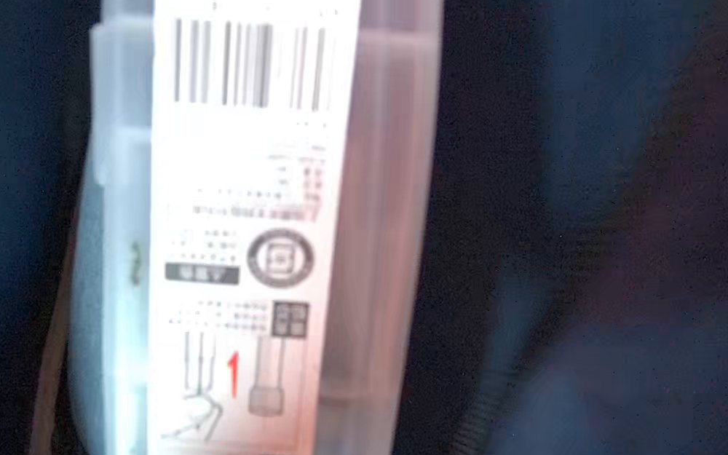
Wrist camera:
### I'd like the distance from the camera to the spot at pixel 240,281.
Approximately 0.061 meters.

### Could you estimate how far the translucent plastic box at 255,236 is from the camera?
Approximately 0.062 meters.

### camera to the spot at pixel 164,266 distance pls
Approximately 0.058 meters.

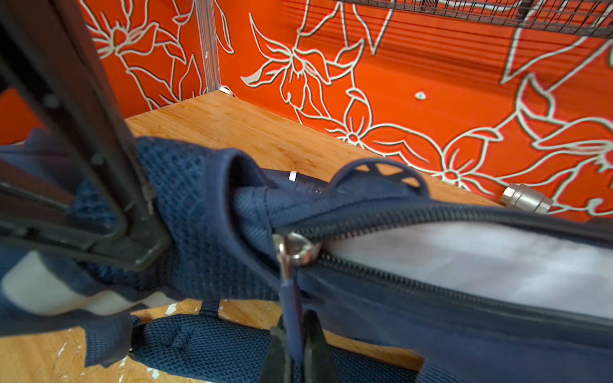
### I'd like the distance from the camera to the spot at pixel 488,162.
Approximately 0.496 meters.

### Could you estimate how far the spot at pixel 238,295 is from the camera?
Approximately 0.100 meters.

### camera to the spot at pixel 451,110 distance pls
Approximately 0.489 meters.

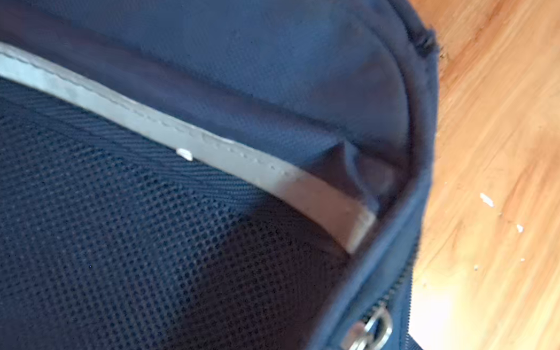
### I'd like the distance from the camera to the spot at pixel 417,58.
Approximately 0.089 meters.

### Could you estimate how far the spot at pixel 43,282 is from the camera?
Approximately 0.090 meters.

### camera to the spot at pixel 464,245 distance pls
Approximately 0.263 meters.

